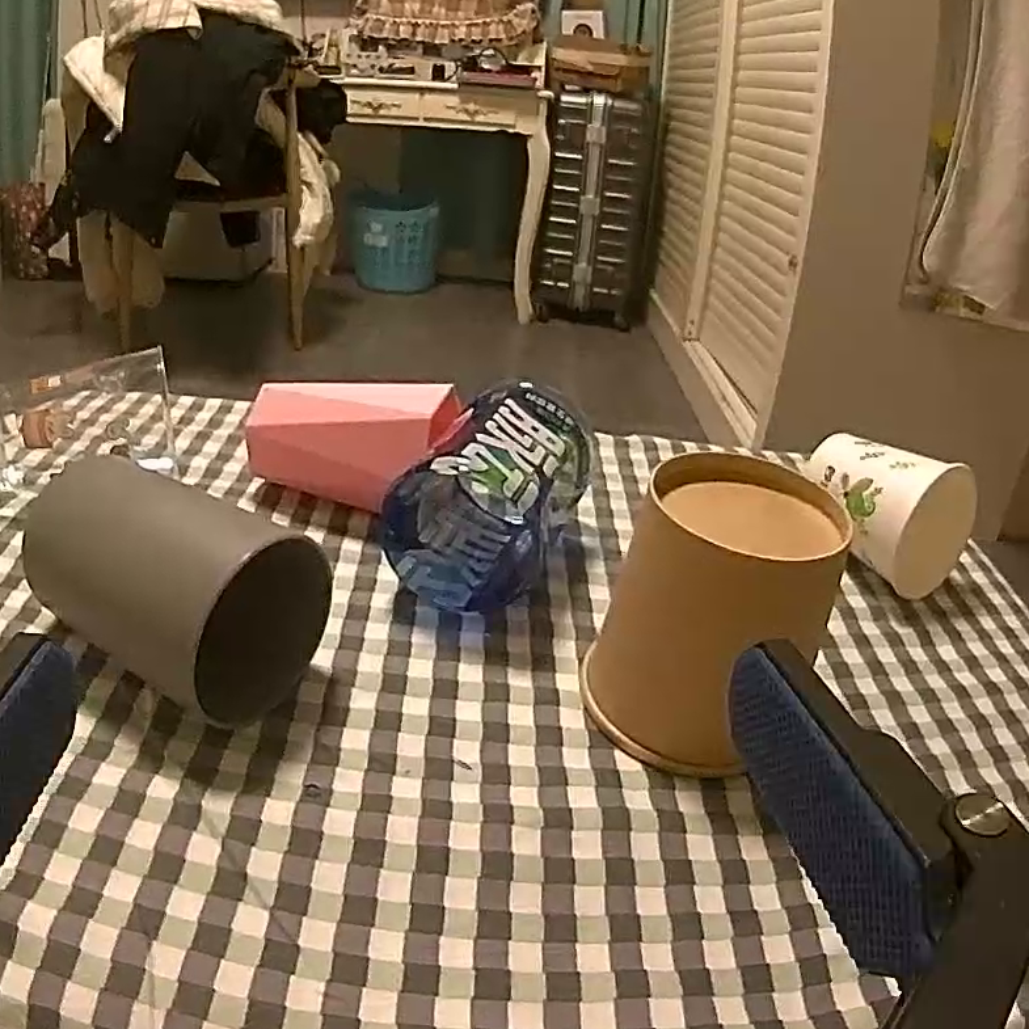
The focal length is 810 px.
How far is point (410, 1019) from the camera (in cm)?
16.1
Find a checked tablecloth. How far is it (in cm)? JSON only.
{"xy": [431, 895], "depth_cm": 19.9}
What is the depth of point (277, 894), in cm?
19.5
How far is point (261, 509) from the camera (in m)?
0.390
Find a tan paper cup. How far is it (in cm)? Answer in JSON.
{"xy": [720, 607], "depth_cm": 22.5}
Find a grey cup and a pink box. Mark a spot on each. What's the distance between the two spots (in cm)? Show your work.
Grey cup: at (182, 587), depth ≈ 23.2 cm
Pink box: at (346, 437), depth ≈ 37.2 cm
Difference across the image ≈ 5.8 cm
Depth difference = 37.2 − 23.2 = 14.0 cm
Distance = √(difference across the image² + depth difference²) = √(5.8² + 14.0²) = 15.2 cm
